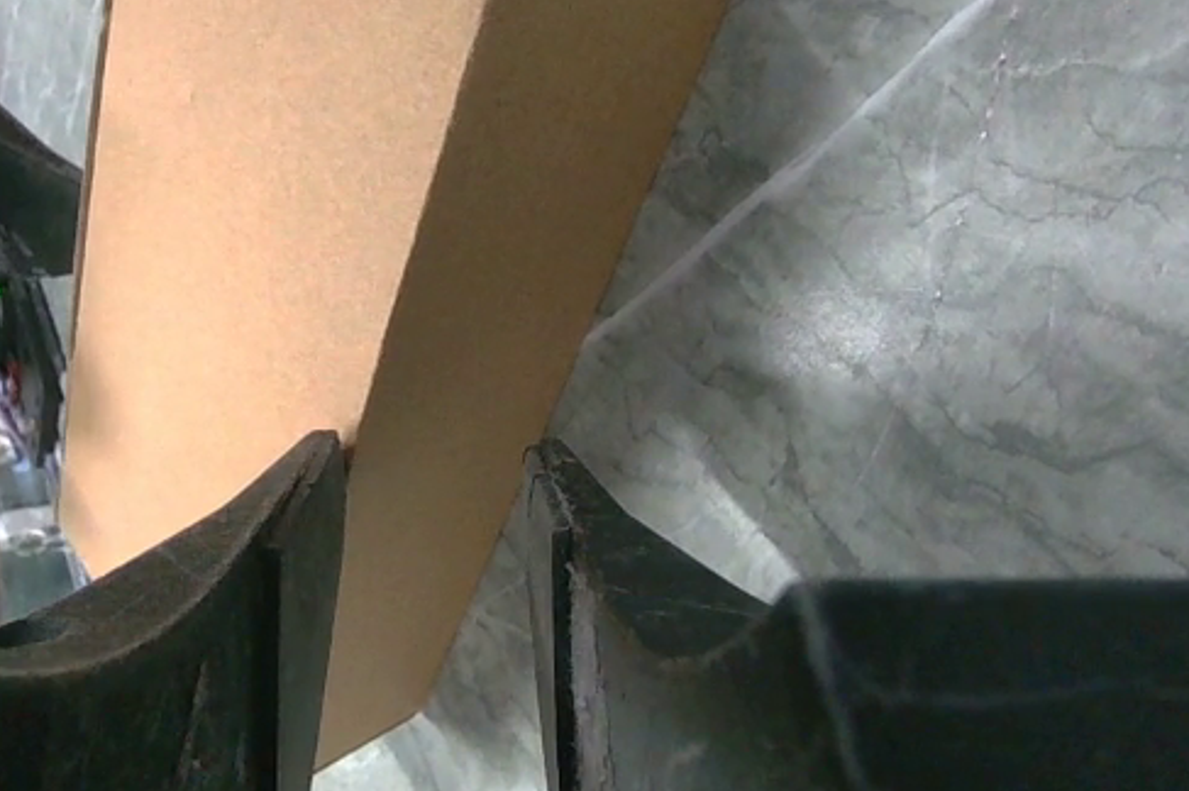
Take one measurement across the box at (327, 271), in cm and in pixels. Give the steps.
True size ≈ 10.3 cm
Edges: (88, 168), (565, 375)
Apparent size = √((565 − 88)² + (375 − 168)²) = 520 px
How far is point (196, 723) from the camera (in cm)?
7.2
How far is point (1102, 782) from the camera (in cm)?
3.1
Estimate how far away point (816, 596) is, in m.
0.036
